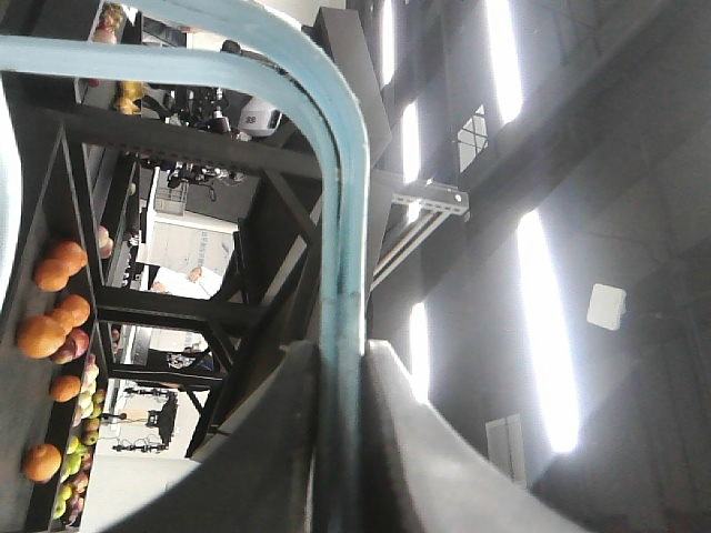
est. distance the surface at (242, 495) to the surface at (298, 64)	2.6 inches.
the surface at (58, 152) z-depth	40.5 inches.
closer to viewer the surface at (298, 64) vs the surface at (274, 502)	The surface at (274, 502).
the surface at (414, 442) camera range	3.1 inches.
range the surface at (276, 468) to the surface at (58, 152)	43.6 inches.
